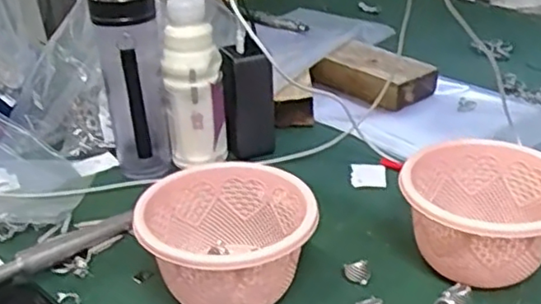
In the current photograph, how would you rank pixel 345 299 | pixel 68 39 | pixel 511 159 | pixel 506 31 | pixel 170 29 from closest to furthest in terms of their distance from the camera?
pixel 345 299
pixel 511 159
pixel 170 29
pixel 68 39
pixel 506 31

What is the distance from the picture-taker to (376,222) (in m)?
0.66

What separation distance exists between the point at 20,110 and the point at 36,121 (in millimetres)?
24

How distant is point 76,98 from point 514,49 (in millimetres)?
708

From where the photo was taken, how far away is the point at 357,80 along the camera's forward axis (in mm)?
942

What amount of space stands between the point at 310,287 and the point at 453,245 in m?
0.13

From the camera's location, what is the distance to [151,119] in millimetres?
746

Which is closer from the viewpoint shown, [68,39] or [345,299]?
[345,299]

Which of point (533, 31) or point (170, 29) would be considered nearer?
point (170, 29)

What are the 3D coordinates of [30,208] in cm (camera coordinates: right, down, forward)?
(-25.7, 6.0, 68.0)

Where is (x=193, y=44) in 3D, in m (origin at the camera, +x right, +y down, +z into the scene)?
(-0.083, -0.116, 0.702)

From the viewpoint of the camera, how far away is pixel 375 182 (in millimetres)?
735

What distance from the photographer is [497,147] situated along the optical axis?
24.21 inches

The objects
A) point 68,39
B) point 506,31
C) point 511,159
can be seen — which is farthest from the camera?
point 506,31

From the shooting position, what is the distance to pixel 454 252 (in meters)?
0.54

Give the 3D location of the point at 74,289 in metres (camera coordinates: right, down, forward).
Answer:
(-0.182, 0.128, 0.583)

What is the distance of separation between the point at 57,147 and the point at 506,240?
573 mm

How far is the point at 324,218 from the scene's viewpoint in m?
0.65

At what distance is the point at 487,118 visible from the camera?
865mm

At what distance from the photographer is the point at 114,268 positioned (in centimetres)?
59.8

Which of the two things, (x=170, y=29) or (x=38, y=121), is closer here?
(x=170, y=29)

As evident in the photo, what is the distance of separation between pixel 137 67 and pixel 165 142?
0.11 metres

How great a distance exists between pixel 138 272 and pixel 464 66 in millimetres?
876
